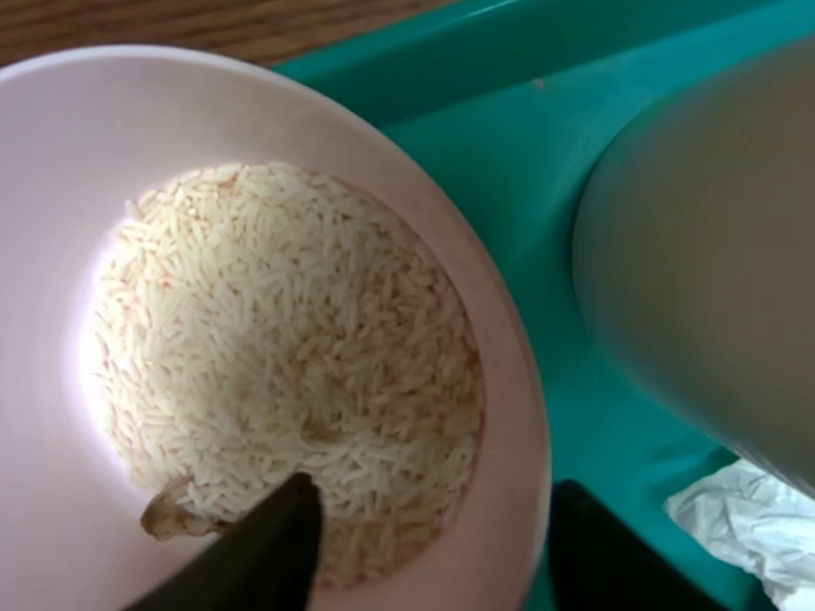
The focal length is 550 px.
[request] Need to align with the small white bowl located at [70, 129]: what's my horizontal and vertical correction in centimeters?
[reply] left 5.8; up 5.9
[request] how far ahead of the gripper tips is the small white bowl located at [70, 129] along its axis
I need it in centimeters. Leave out the unit.
[reply] 2.1
